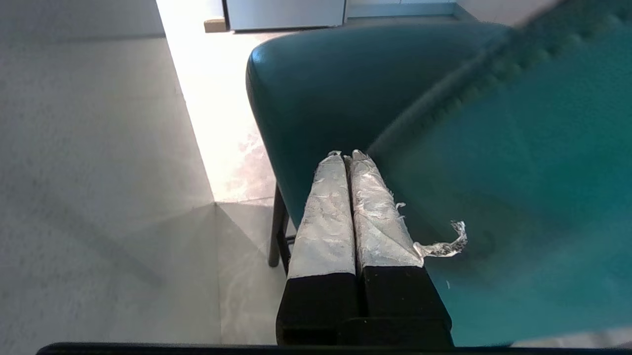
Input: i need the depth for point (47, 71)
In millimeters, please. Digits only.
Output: 193
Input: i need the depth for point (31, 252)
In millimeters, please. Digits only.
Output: 162
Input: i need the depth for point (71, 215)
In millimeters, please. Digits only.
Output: 202
